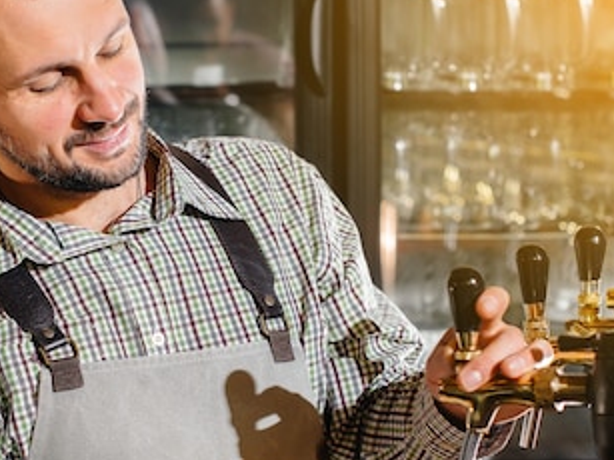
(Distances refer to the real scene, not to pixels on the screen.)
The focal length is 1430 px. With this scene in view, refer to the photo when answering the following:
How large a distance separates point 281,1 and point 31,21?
4.23ft

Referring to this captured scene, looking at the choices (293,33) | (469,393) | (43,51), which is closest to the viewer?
(469,393)

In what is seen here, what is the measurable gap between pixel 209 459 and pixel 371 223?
1.13 metres

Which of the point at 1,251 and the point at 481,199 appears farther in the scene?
the point at 481,199

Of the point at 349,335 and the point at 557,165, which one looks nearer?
the point at 349,335

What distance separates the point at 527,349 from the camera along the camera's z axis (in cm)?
129

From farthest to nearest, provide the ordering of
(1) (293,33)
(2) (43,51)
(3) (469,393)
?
(1) (293,33)
(2) (43,51)
(3) (469,393)

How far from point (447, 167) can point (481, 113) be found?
13 cm

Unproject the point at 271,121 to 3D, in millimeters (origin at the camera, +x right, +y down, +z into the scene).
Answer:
(-72, -216, 2854)

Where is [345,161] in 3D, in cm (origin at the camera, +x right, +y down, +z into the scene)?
(7, -13, 274)

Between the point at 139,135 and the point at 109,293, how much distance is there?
0.19 metres

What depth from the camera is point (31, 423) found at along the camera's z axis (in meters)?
1.60

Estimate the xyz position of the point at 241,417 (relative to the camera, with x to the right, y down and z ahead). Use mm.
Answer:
(-78, 222, 1691)

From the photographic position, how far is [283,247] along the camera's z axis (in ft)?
5.91

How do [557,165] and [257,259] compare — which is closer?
[257,259]

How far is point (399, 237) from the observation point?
296cm

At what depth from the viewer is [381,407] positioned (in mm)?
1747

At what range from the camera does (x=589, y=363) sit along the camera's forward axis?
3.82 feet

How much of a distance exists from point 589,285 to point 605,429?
0.50 m

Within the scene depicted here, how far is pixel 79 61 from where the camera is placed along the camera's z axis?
158 centimetres

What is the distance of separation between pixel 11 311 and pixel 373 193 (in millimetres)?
1235

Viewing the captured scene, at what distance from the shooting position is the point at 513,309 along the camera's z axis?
304 cm

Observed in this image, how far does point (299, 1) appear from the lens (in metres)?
2.71
